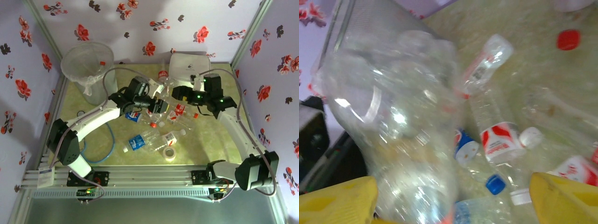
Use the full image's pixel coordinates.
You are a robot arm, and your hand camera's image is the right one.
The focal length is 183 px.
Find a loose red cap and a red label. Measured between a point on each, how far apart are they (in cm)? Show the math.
Loose red cap: at (568, 39), depth ~ 26.6 cm
Red label: at (497, 135), depth ~ 29.1 cm
Difference across the image ~ 17.6 cm
Depth difference = 29.1 - 26.6 = 2.5 cm
Straight-line distance = sqrt(difference across the image**2 + depth difference**2) = sqrt(17.6**2 + 2.5**2) = 17.8 cm
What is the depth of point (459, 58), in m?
0.507
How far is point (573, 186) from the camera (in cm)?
7.2
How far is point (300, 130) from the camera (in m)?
0.107
